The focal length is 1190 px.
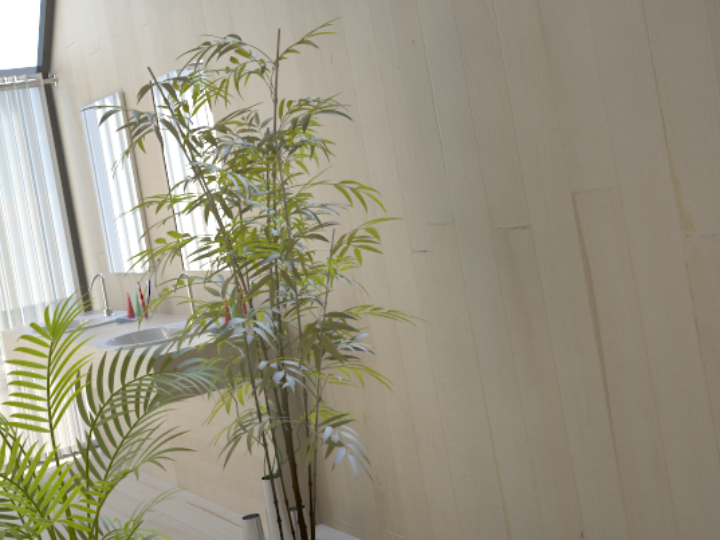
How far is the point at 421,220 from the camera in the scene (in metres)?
3.55

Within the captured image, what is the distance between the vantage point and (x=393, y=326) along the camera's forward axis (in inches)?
151

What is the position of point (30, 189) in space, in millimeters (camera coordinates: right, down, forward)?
(-1781, -443, 6577)

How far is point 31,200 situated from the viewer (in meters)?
6.59

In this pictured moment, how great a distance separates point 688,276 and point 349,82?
152 cm

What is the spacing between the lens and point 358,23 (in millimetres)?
3642

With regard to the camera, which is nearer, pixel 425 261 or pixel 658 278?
pixel 658 278

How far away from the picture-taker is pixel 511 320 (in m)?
3.24

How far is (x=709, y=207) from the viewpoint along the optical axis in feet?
8.20

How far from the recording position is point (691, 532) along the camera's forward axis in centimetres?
277

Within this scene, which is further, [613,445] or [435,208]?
[435,208]

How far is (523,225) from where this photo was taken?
3.10 m

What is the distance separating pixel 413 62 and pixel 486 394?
38.7 inches

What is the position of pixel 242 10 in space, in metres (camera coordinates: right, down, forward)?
(-0.43, -0.96, 4.36)

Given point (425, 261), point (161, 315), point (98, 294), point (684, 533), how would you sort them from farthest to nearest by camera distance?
point (98, 294), point (161, 315), point (425, 261), point (684, 533)

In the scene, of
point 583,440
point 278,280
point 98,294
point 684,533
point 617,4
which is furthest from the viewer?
point 98,294

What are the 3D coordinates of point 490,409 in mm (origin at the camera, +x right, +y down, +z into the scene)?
(374, 398, 3426)

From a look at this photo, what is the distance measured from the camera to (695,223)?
2.55 meters

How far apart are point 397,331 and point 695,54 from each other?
162cm

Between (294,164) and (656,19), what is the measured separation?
6.32ft

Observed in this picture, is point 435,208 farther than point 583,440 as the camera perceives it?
Yes

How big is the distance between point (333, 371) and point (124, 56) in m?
2.14

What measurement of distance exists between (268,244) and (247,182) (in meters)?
0.32
